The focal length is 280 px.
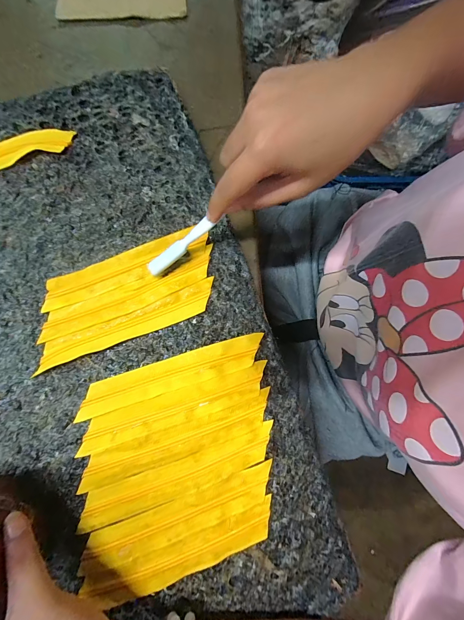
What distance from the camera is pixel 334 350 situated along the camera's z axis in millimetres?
374

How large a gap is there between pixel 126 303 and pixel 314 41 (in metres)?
0.587

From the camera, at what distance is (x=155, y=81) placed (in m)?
0.309

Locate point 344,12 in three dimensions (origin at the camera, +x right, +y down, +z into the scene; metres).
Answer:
(0.185, -0.490, 0.457)

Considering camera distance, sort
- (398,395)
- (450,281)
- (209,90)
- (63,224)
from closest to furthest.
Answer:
(450,281)
(398,395)
(63,224)
(209,90)

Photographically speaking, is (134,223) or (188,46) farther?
(188,46)

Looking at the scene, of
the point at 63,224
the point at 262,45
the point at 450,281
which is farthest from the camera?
the point at 262,45

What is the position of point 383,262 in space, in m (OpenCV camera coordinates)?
(0.134, -0.042, 0.245)

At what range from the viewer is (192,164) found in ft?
0.972

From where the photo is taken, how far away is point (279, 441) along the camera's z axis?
0.253m

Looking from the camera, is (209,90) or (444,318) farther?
(209,90)

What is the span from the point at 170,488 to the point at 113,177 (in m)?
0.304

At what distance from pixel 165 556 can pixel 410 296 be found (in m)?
0.292

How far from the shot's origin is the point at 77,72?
1.068 ft

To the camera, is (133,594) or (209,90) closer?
(133,594)

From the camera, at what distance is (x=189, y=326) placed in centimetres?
26.5

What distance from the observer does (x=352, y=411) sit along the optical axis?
37.5 centimetres

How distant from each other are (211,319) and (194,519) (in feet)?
0.565

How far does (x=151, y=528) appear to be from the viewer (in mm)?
234

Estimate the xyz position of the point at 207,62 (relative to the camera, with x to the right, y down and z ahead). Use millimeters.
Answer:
(-30, -296, 332)

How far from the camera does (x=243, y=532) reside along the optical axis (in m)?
0.237

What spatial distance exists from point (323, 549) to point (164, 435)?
0.170 meters

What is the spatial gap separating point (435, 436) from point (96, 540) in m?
0.276
